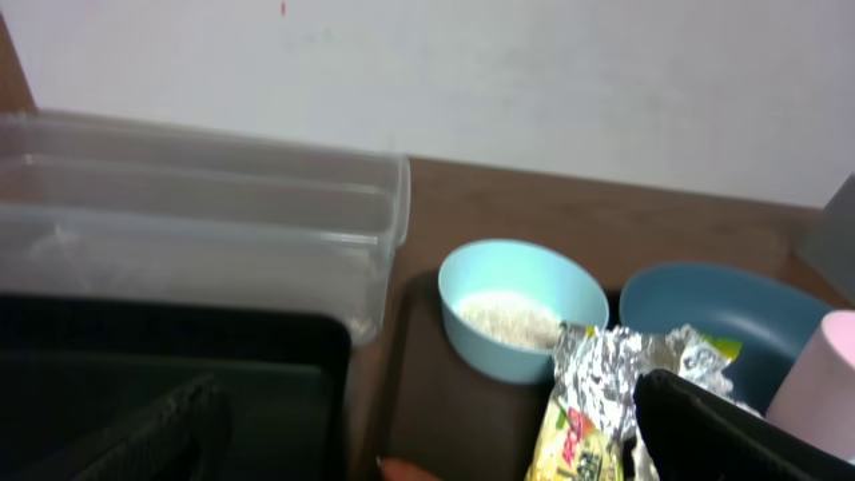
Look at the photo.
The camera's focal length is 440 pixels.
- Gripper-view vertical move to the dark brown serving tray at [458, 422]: Down
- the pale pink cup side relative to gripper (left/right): Right
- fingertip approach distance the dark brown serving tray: 11.7cm
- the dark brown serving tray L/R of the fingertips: Right
